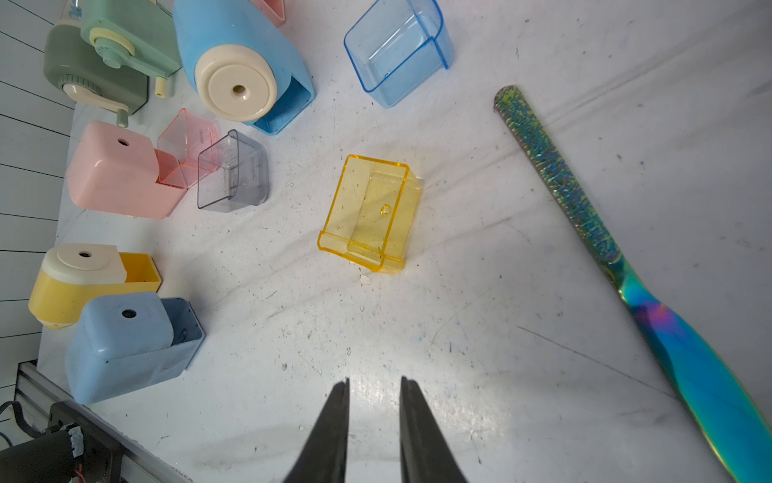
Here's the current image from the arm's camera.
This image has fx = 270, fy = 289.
Q1. How close are the fingertips to the yellow pencil sharpener at (84, 270), distance-wise?
A1. 30.4 cm.

